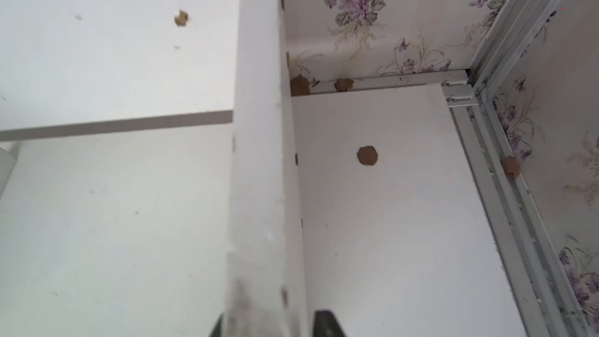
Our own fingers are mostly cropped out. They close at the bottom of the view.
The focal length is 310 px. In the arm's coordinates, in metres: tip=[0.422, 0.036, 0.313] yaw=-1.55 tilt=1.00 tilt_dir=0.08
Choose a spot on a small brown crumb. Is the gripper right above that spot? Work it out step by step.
Small brown crumb: pixel (368, 155)
Going straight down, the gripper lands at: (282, 334)
Gap right in the image ≈ 0.113 m
Gap up in the image ≈ 0.222 m
Image right, in the arm's axes = (cos(yaw), sin(yaw)) = (cos(-1.55), sin(-1.55)) = (0.021, -1.000)
Image up, in the arm's axes = (-sin(yaw), cos(yaw)) = (1.000, 0.021)
Move = gap right · image right + gap up · image up = 0.113 · (0.021, -1.000) + 0.222 · (1.000, 0.021) = (0.224, -0.108) m
Target = tip + move = (0.422, 0.036) + (0.224, -0.108) = (0.646, -0.072) m
Distance to move = √(0.224² + (-0.108)²) = 0.249 m
Lined up (within 0.02 m)? 0.249 ≥ 0.02, so no
